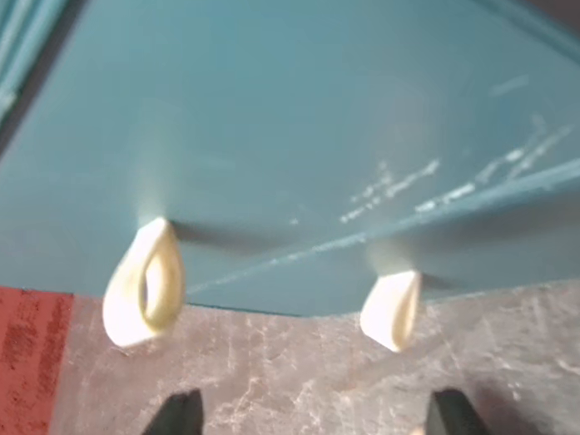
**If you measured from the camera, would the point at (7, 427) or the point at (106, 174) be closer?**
The point at (106, 174).

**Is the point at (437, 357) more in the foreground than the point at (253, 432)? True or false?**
True.

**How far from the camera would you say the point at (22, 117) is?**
7.2 cm.

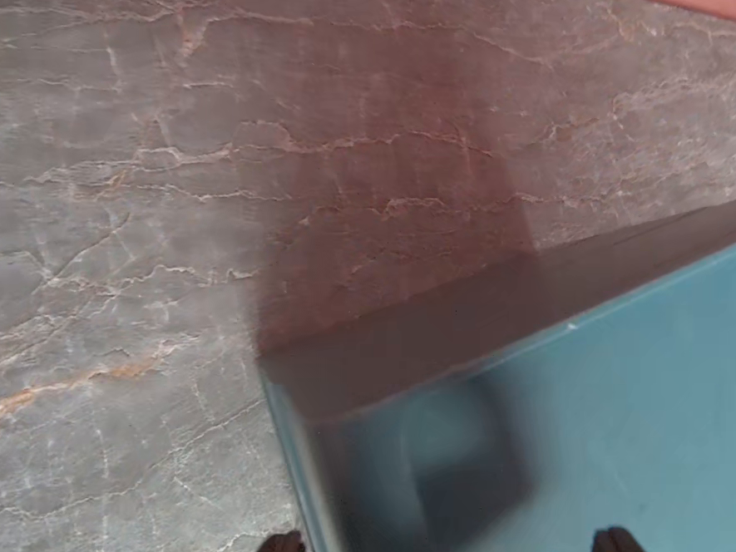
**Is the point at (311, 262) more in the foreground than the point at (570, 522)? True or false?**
False.

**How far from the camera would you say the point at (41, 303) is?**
29.5 cm.

